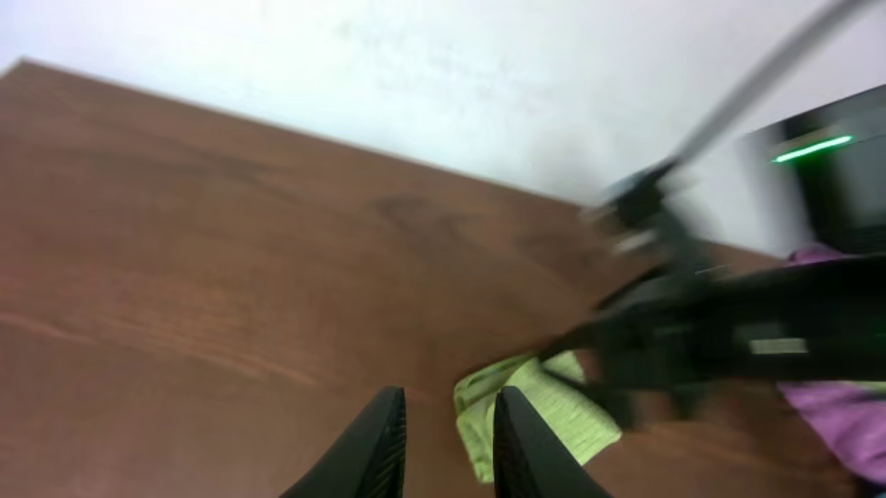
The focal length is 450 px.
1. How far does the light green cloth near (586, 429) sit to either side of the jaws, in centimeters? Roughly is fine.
right: 14cm
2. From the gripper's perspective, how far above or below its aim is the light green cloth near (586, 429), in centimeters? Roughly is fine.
down: 30cm
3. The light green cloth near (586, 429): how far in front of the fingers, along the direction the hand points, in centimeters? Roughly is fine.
26cm
